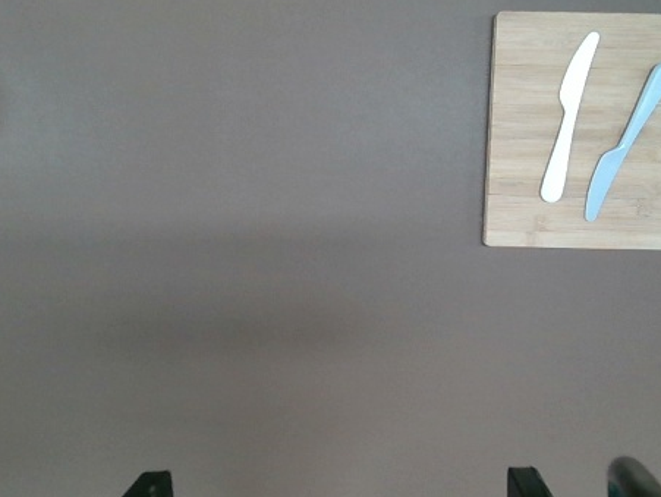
Question: How far does the camera sit from the point at <103, 30>? Roughly is fine. Spell it out.
Answer: Sixty-one centimetres.

Question: what's the real distance the point at <85, 46> to the point at <88, 257>
Roughly is fine. Spell it out.
Answer: Twenty-two centimetres.

Question: Estimate how far the point at <298, 40> lies from the point at <617, 377> in the physical scene. Roughly is fine. Spell it out.
Answer: Fifty-one centimetres.

Question: How far into the scene is the point at <88, 257>, counting from the camera? Roughly is fine. Spell it out.
Answer: Sixty-five centimetres.

Question: How far from the camera would you say the point at <109, 172> is? Roughly is fine. Spell it out.
Answer: Sixty-four centimetres.

Question: How far away from the viewer does the point at <85, 46> sit? Roughly is fine. Spell it out.
Answer: Sixty-two centimetres.

Question: How far away from the viewer does the point at <617, 377> sit? Roughly is fine. Spell it out.
Answer: Sixty-one centimetres.

Question: Camera-to-point at <298, 40> range? Roughly is fine. Spell it out.
Answer: Sixty centimetres.

